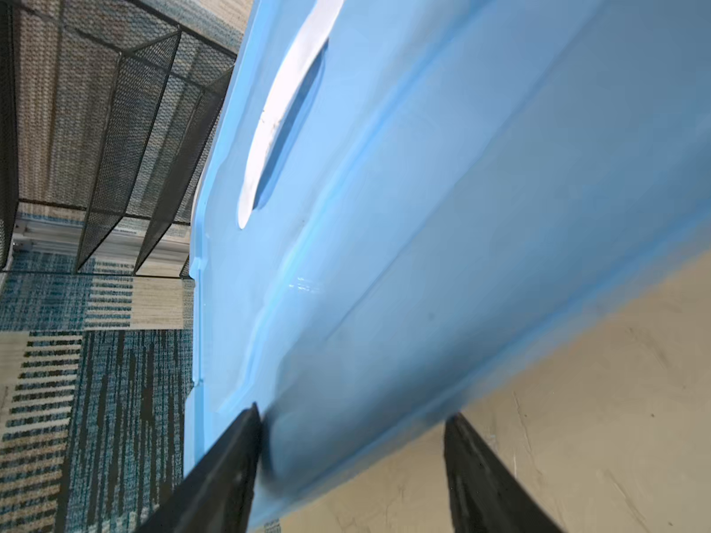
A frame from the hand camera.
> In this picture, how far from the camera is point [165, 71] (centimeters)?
About 39.7cm.
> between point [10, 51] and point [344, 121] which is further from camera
Point [10, 51].
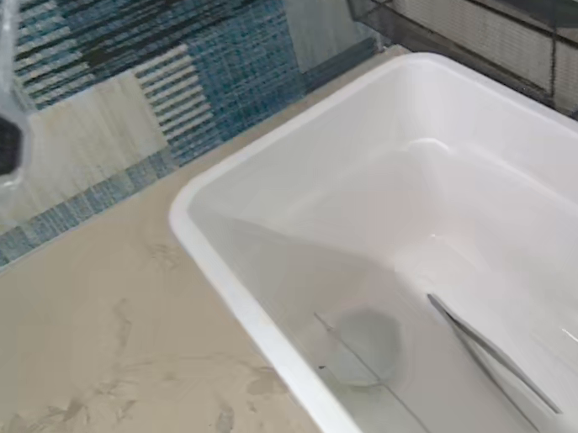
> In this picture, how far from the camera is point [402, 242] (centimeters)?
About 52.2cm.
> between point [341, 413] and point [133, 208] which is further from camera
Point [133, 208].
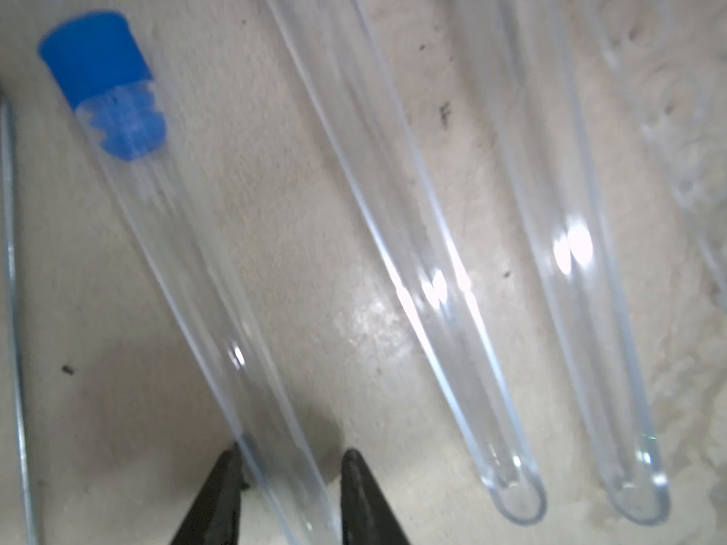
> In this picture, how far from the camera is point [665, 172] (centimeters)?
About 10.4cm.
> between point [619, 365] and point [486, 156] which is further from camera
Point [619, 365].
